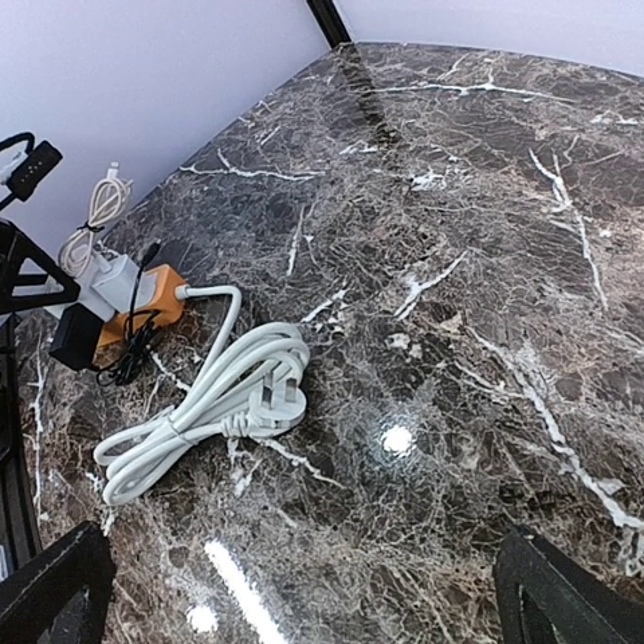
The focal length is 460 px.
Side of the orange socket strip near (165, 302) with respect to the end effector: left or right? -> Left.
The plug near (279, 403) — depth, in centimeters? Round it. -> 28cm.
At what distance from the camera does the orange socket strip near (165, 302) appear, in centimeters? Round it. -> 39cm.
